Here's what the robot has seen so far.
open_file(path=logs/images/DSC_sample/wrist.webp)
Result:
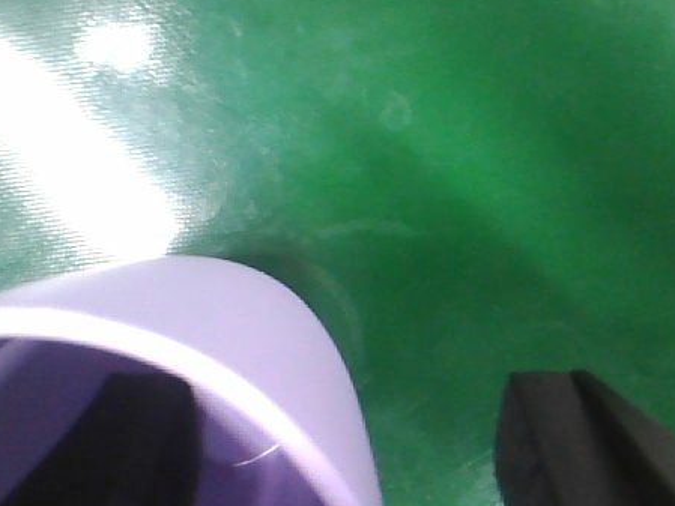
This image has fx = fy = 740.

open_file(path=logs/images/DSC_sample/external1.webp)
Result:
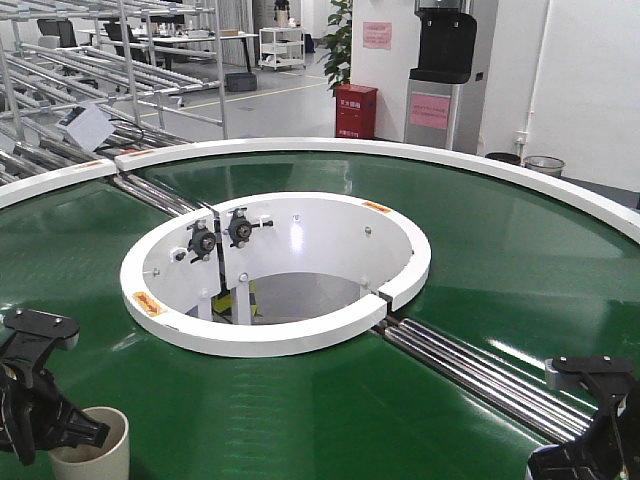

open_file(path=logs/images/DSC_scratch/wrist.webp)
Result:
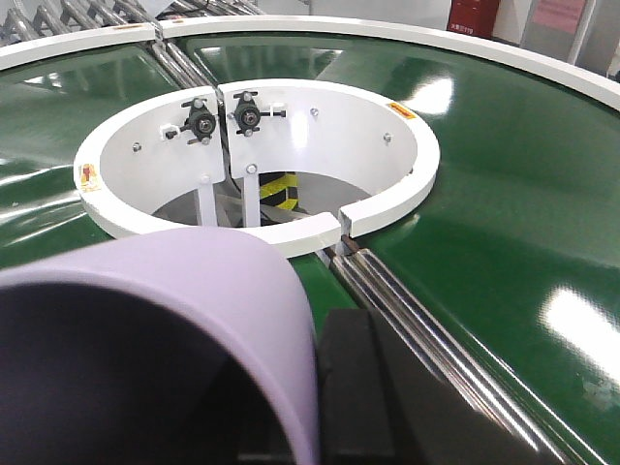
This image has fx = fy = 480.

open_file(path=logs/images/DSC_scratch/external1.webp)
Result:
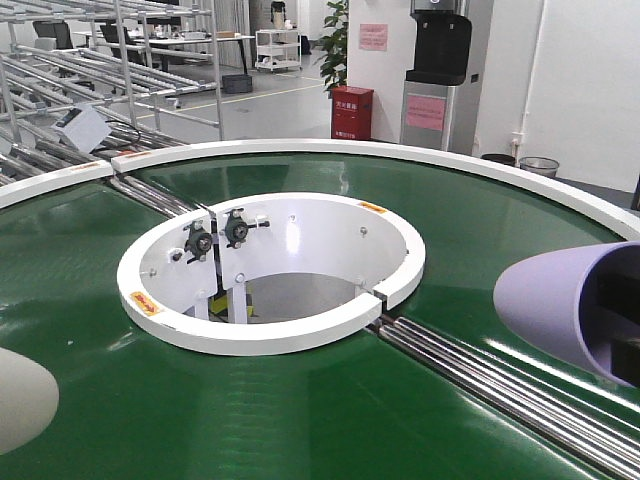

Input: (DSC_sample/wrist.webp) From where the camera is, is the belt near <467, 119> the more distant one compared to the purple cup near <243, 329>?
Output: Yes.
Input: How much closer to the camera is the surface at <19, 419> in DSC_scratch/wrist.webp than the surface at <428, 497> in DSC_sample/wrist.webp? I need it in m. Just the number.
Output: 0.08
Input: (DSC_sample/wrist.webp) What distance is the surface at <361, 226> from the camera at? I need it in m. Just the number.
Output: 0.17
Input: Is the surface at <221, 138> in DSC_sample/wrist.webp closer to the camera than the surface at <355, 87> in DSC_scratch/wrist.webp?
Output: Yes.
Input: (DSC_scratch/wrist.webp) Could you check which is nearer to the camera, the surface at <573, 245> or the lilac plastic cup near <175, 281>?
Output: lilac plastic cup near <175, 281>
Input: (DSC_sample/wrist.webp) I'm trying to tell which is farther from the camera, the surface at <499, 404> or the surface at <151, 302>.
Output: surface at <499, 404>
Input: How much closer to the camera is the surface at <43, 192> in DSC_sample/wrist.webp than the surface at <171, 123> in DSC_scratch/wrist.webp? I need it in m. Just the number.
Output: 0.84
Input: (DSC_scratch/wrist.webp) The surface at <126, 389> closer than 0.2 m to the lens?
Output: Yes.
